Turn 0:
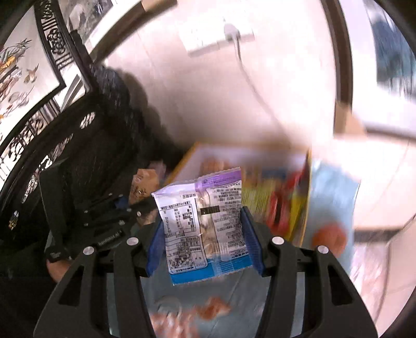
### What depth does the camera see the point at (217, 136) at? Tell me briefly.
Roughly 50.6 centimeters.

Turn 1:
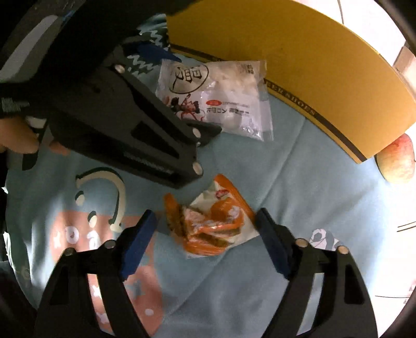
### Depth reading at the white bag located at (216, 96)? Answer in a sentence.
I'd estimate 11.8 centimeters.

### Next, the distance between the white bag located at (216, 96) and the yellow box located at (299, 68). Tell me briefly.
approx 8.5 centimeters

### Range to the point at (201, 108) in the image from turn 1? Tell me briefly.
Somewhere near 12.0 centimeters.

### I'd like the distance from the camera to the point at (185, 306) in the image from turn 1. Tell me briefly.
Estimated at 8.7 centimeters.

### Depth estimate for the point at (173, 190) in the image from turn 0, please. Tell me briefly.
Close to 11.1 centimeters.

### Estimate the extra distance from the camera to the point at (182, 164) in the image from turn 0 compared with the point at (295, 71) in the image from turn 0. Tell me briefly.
Around 16.8 centimeters, I think.

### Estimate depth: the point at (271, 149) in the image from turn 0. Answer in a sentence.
I'd say 35.2 centimeters.

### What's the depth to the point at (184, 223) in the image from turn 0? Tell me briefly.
Roughly 11.0 centimeters from the viewpoint.

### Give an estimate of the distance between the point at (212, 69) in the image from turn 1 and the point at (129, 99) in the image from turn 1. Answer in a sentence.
The distance is about 8.6 centimeters.

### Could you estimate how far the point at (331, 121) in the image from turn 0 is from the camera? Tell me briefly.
Depth: 29.5 centimeters.

